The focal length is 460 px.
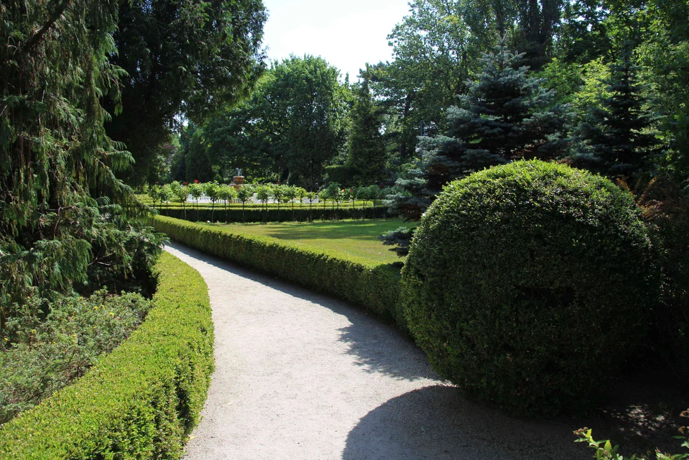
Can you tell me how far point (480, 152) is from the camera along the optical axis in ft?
21.8

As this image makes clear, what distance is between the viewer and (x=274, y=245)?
10797mm

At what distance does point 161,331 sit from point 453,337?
8.61 ft

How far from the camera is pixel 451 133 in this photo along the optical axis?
24.2 ft

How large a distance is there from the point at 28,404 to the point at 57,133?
175 inches

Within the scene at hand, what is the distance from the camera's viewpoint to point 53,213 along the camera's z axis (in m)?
6.52

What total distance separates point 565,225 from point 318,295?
20.5ft

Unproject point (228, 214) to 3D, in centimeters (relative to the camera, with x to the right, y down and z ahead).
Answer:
(-571, -77, 2275)

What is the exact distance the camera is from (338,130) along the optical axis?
45.4m

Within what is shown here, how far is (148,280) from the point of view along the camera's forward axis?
29.1ft

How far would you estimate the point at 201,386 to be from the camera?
4.05 m

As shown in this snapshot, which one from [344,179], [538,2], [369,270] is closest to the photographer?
[369,270]

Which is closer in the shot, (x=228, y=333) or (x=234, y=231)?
(x=228, y=333)

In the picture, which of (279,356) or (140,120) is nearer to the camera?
(279,356)

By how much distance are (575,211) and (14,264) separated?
613 centimetres

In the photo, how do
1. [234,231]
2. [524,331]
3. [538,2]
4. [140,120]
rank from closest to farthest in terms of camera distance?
[524,331]
[140,120]
[234,231]
[538,2]

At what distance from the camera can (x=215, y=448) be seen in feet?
12.0

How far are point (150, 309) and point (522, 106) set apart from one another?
595 centimetres

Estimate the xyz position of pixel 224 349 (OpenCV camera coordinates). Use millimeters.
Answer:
(-1603, 1586, 6148)

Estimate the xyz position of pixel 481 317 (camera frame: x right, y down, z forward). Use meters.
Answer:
(1.07, 0.68, 3.60)

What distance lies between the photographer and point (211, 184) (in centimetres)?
2248

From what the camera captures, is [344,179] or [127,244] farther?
[344,179]

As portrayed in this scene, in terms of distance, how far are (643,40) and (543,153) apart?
11.9m
